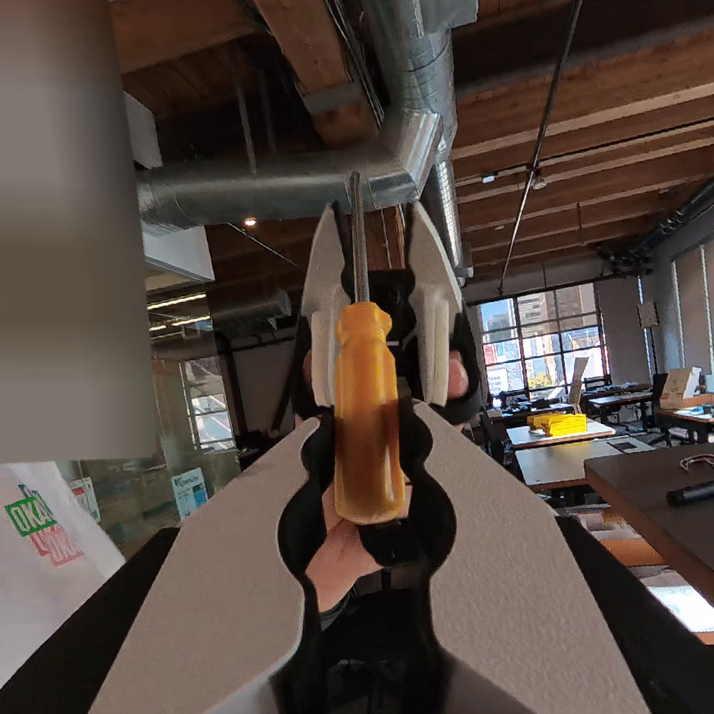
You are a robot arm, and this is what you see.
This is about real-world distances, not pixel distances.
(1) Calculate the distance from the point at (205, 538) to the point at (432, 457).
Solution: About 4.7cm apart.
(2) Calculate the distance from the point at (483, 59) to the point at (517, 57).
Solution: About 20.1cm apart.
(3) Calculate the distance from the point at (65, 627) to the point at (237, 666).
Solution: About 2.5cm apart.
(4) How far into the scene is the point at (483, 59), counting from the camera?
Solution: 372.9cm or so.
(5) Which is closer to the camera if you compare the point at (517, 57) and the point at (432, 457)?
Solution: The nearer one is the point at (432, 457).
